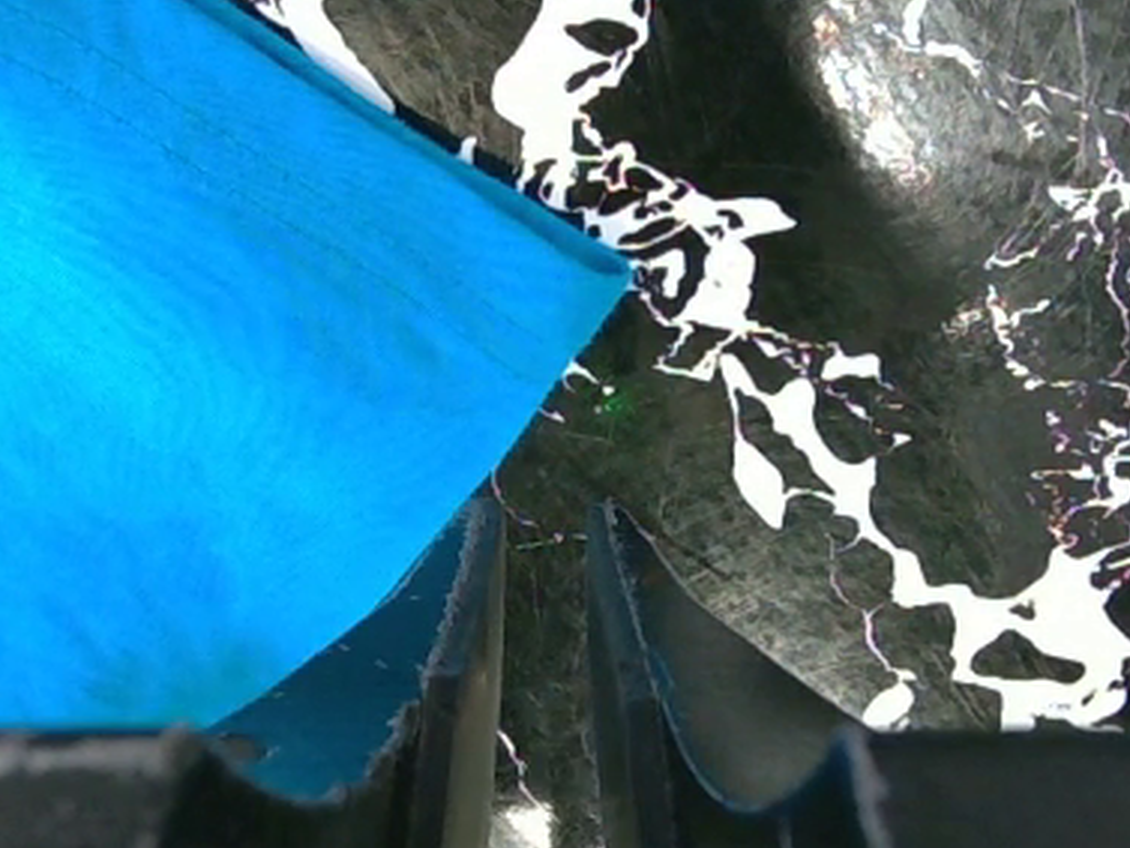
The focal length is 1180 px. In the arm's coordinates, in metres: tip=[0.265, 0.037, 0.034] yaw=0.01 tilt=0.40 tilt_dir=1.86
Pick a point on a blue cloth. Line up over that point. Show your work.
Blue cloth: at (52, 355)
Where the gripper would land: (563, 430)
Error right in the image ≈ -0.075 m
Error up in the image ≈ 0.011 m
Image right, in the arm's axes = (cos(yaw), sin(yaw)) = (cos(0.01), sin(0.01)) = (1.000, 0.010)
Image up, in the arm's axes = (-sin(yaw), cos(yaw)) = (-0.010, 1.000)
Move = error right · image right + error up · image up = -0.075 · (1.000, 0.010) + 0.011 · (-0.010, 1.000) = (-0.075, 0.010) m
New position = tip + move = (0.265, 0.037) + (-0.075, 0.010) = (0.190, 0.047) m
Length of the move = √((-0.075)² + 0.010²) = 0.076 m
Lined up to begin with (within 0.02 m)? 0.076 ≥ 0.02, so no
